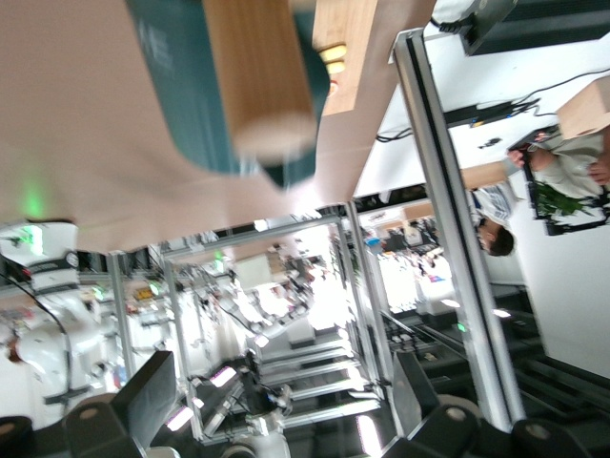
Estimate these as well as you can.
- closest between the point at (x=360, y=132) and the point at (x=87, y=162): point at (x=87, y=162)
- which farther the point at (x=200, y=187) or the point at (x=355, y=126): point at (x=200, y=187)
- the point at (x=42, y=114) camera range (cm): 55
